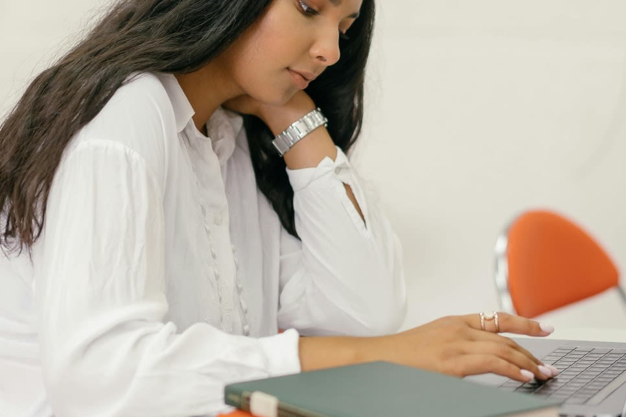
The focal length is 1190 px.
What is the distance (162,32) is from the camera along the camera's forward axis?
1.44 m

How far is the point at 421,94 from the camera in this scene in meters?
3.59

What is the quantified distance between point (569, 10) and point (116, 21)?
2.09 metres

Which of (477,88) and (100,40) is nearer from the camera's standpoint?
(100,40)

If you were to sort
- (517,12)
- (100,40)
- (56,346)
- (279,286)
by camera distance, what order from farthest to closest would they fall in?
(517,12)
(279,286)
(100,40)
(56,346)

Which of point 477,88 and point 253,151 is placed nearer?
point 253,151

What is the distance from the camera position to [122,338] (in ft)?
3.93

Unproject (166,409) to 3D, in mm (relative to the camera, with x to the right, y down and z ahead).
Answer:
(-146, 201, 1202)

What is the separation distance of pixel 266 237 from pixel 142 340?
591mm

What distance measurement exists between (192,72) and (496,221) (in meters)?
2.14

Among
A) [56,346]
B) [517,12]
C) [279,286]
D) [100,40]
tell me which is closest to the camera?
[56,346]

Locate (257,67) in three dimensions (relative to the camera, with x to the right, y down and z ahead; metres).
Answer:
(-0.07, -0.18, 1.50)

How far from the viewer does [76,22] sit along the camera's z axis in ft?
13.5

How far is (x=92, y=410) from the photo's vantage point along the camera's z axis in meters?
1.20

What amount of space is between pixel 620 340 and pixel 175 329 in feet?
2.15

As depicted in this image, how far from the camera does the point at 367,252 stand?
5.70ft

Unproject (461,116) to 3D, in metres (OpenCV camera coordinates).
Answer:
(0.44, -0.27, 3.53)

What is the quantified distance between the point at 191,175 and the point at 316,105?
40 cm

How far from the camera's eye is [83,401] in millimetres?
1198

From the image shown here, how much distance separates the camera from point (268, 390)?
110cm

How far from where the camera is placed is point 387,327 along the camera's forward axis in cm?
176

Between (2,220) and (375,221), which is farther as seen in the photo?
(375,221)

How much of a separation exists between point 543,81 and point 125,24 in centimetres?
211
